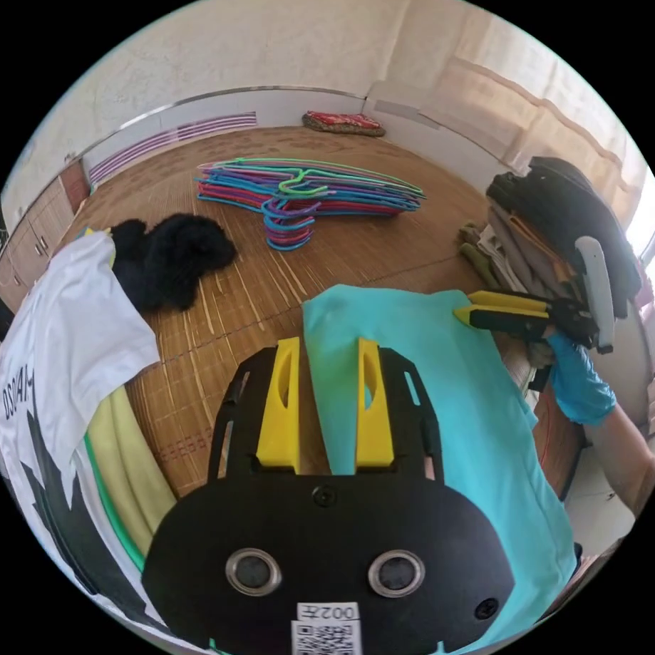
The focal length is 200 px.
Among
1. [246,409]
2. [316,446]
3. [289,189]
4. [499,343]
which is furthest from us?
[499,343]

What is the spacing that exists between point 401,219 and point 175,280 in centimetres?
44.6

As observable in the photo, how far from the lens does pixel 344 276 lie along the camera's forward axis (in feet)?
0.905

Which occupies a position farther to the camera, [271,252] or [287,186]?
[271,252]

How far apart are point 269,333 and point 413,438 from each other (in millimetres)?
182

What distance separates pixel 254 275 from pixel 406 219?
367 millimetres

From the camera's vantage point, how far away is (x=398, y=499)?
0.134 ft

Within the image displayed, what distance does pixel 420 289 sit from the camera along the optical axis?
28.9cm

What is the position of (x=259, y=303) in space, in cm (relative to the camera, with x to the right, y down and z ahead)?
(-8.1, -2.8, 23.3)

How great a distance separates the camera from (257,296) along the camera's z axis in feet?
0.783

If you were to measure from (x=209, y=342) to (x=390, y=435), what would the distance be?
0.203 meters

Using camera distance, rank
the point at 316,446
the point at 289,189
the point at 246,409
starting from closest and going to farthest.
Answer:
the point at 246,409, the point at 316,446, the point at 289,189

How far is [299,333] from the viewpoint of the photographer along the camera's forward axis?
0.218m

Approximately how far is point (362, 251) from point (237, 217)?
0.783 feet

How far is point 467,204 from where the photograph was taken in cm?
62.8

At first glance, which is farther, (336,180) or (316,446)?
(336,180)

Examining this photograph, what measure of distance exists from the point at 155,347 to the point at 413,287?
1.154 ft

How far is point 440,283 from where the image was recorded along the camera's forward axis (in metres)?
0.308

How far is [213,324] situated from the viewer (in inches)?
8.27

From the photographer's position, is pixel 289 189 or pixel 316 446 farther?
pixel 289 189

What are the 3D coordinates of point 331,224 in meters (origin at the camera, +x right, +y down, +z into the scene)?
(0.005, -0.188, 0.344)

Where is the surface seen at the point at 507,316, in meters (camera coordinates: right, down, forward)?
(0.209, -0.017, 0.179)

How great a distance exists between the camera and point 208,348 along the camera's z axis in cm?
19.4
